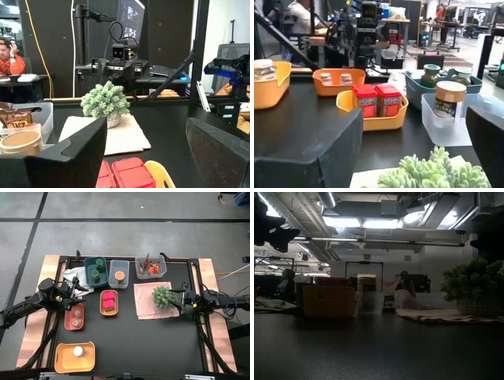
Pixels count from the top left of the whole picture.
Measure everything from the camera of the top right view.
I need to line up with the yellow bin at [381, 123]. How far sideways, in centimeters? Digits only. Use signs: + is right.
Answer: -3.9
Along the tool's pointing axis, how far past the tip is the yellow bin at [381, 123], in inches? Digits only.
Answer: 10.7
